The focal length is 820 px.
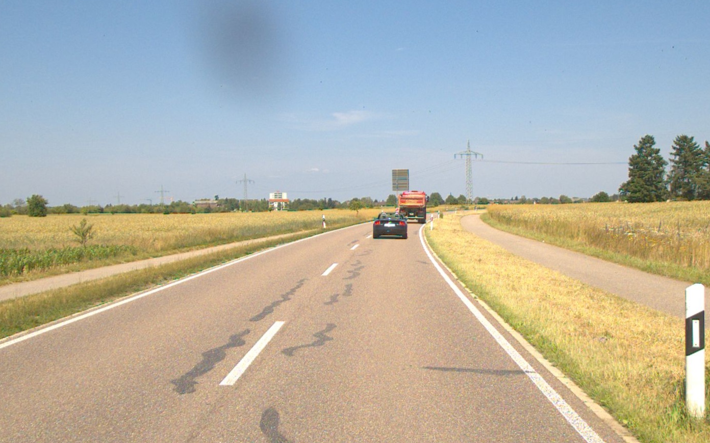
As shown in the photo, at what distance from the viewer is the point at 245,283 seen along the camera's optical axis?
1674 centimetres

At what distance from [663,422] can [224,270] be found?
612 inches

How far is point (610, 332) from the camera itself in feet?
32.9

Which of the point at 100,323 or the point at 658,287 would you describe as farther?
the point at 658,287

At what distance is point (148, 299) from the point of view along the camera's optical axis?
1399cm

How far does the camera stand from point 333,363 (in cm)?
828

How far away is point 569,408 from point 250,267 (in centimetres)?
1573

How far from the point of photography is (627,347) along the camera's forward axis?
8973 mm

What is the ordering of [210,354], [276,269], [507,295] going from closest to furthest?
[210,354]
[507,295]
[276,269]

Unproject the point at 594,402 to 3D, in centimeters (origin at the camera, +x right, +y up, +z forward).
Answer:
(196, -141, 668)

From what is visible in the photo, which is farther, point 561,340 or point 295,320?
point 295,320

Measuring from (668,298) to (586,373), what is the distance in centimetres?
1023

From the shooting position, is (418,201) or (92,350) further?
(418,201)

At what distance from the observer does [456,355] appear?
8.80m

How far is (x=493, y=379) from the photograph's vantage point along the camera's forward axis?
7.50 m

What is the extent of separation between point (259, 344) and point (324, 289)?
20.7ft

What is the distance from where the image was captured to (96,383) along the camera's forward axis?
7347 mm

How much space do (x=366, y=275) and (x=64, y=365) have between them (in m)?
11.3

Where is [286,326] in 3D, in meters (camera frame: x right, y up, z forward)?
(-0.88, -1.31, 10.81)

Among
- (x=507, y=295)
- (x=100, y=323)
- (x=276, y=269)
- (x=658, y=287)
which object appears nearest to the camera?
(x=100, y=323)

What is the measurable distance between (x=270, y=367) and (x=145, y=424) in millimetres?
2067

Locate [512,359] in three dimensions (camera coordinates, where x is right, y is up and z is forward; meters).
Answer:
(1.65, -1.37, 8.56)

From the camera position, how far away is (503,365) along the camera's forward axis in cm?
827
